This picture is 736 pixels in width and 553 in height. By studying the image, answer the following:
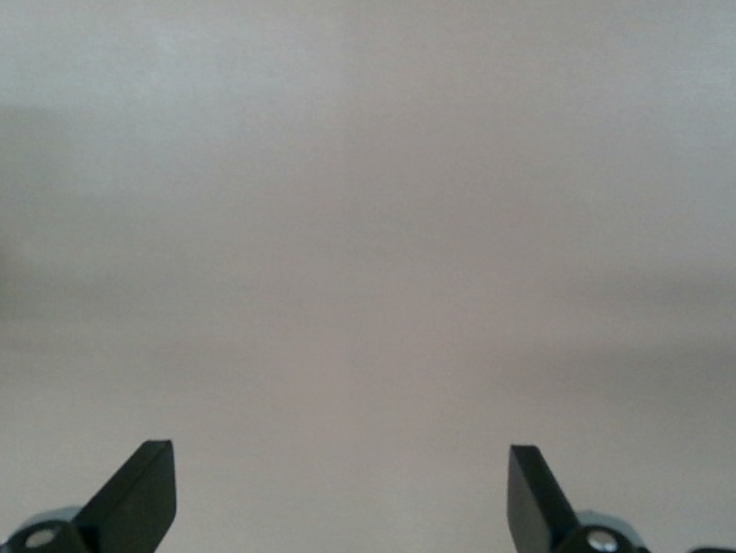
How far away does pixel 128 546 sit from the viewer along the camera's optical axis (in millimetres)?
127

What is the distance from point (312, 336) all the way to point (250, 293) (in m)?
0.074

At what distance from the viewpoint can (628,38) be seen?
1.535 ft

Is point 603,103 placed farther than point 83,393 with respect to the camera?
No

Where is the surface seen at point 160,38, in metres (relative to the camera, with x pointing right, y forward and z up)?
(-0.191, 0.518, 0.219)

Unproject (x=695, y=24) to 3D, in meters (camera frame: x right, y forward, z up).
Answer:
(0.277, 0.458, 0.213)

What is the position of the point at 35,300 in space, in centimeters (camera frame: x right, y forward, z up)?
(-34.3, 59.6, -2.5)

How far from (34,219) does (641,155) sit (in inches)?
23.01

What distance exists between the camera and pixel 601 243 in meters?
0.510

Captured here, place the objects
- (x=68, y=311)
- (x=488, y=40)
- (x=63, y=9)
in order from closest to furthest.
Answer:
(x=488, y=40), (x=63, y=9), (x=68, y=311)

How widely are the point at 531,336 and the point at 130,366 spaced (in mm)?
408

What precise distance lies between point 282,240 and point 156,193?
13.2cm

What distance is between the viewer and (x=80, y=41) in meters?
0.528

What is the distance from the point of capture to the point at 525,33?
0.477 m

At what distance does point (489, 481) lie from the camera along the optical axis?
0.578 metres

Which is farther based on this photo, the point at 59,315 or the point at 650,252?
the point at 59,315

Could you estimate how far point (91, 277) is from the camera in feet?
1.909

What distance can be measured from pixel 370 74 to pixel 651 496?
0.489 meters

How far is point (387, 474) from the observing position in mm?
591

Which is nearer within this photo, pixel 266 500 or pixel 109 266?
pixel 109 266

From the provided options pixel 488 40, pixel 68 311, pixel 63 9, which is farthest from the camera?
pixel 68 311

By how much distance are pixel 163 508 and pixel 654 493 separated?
552 millimetres

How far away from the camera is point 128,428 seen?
617mm
